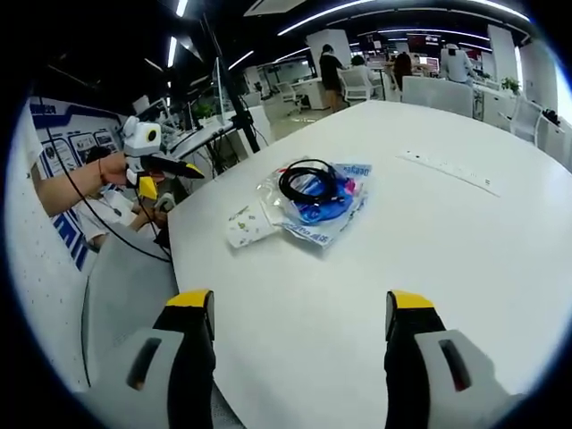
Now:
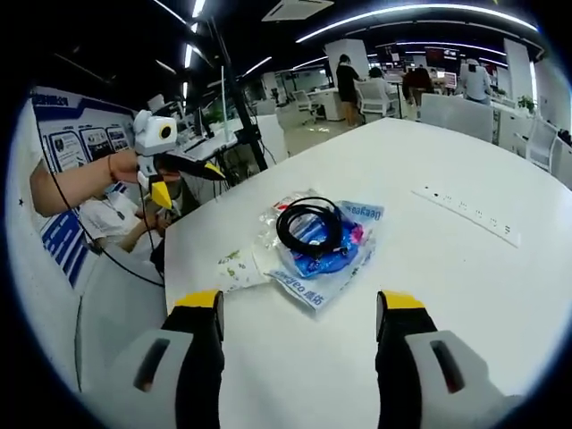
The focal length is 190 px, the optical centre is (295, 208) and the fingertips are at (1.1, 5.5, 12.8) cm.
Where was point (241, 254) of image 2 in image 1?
[251, 207]
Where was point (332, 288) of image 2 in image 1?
[333, 229]
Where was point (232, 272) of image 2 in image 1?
[243, 224]
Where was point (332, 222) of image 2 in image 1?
[328, 180]
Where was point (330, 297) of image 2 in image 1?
[333, 236]
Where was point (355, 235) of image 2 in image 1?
[348, 188]
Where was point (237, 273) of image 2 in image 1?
[247, 225]
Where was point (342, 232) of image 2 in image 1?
[337, 185]
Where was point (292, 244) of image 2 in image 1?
[295, 196]
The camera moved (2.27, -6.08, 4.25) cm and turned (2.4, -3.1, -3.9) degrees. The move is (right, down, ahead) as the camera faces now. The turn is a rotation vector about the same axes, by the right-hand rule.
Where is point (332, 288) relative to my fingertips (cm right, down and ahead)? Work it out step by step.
In image 1: (333, 229)
Lens distortion: too large to triangulate
Estimated depth ≈ 24.2 cm
Right of the camera ≈ 5.0 cm
Down from the camera ≈ 11.0 cm
Offset = (right, down, depth) − fingertips = (5.0, 11.0, 24.2) − (1.1, 5.5, 12.8) = (3.9, 5.5, 11.4) cm
Would closing now pinch that exact spot? no
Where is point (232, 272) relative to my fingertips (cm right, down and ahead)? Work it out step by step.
In image 1: (243, 224)
Lens distortion: too large to triangulate
Estimated depth ≈ 25.8 cm
Right of the camera ≈ -9.3 cm
Down from the camera ≈ 9.4 cm
Offset = (right, down, depth) − fingertips = (-9.3, 9.4, 25.8) − (1.1, 5.5, 12.8) = (-10.4, 3.9, 13.0) cm
Would closing now pinch that exact spot? no
